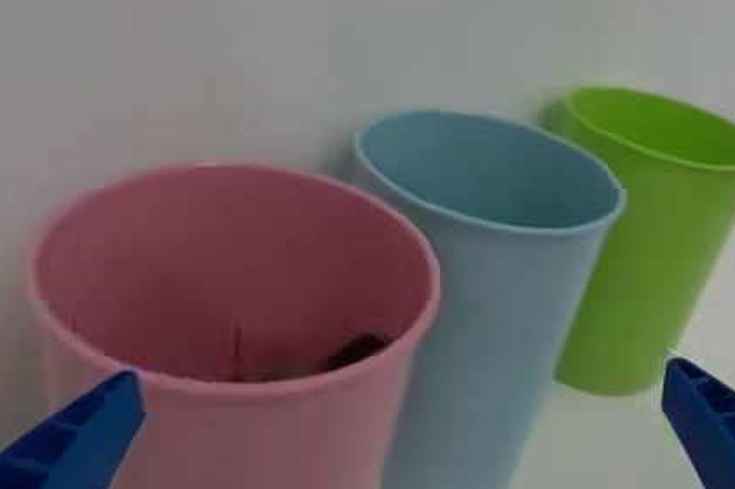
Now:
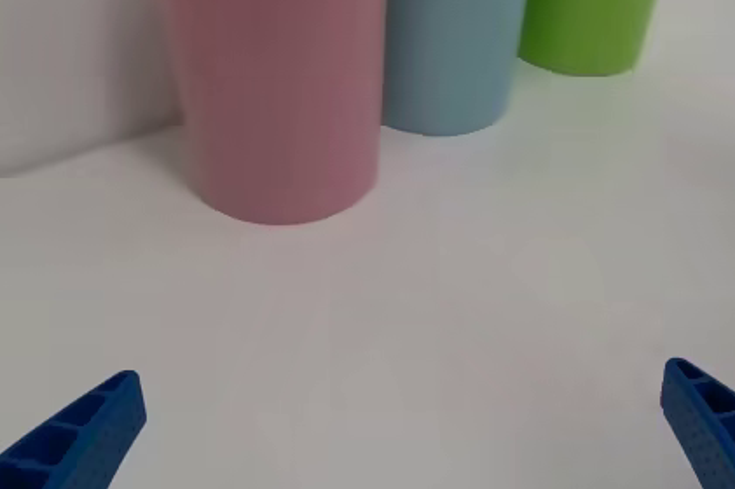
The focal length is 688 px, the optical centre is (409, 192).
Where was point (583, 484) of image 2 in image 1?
out of view
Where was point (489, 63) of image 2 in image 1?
[513, 429]
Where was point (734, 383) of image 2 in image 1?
out of view
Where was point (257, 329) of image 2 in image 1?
out of view
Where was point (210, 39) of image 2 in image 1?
out of view
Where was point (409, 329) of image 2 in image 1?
out of view
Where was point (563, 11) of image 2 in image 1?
[589, 321]
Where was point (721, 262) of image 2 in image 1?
out of view
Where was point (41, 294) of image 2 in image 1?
out of view
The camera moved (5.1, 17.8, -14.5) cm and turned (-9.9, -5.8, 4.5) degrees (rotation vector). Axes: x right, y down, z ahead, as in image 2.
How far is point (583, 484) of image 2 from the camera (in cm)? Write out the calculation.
Match in image 1: out of view, so can't triangulate
Depth by eye ≈ 35.1 cm
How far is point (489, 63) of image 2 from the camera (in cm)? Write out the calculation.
Match in image 1: (513, 429)
Lens distortion: small
Without the rotation = (513, 429) rotated by (9.9, 5.8, -4.5) degrees = (593, 295)
Parallax in y = 295 - 63 = 232 px
Pixels from centre = 295 - 192 = 103 px
Depth = (focal length × move down - pixels from centre × move ahead) / parallax = (688 × 17.8 - 103 × (-14.5)) / 232 = (12246.4 - (-1493.5)) / 232 = 13739.9 / 232 = 59.2 cm
